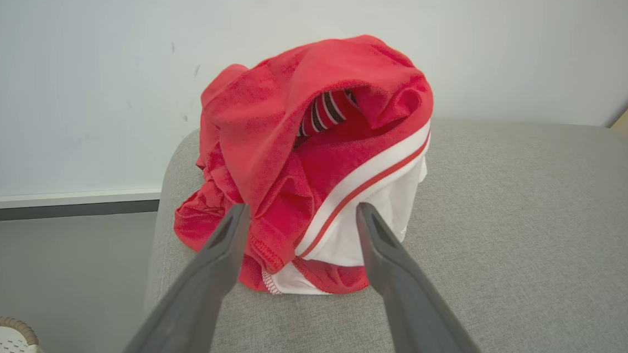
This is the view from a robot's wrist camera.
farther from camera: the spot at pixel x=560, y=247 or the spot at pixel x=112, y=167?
the spot at pixel x=112, y=167

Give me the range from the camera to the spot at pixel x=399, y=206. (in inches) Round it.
about 6 inches

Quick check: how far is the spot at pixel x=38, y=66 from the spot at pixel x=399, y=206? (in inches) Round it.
about 23 inches

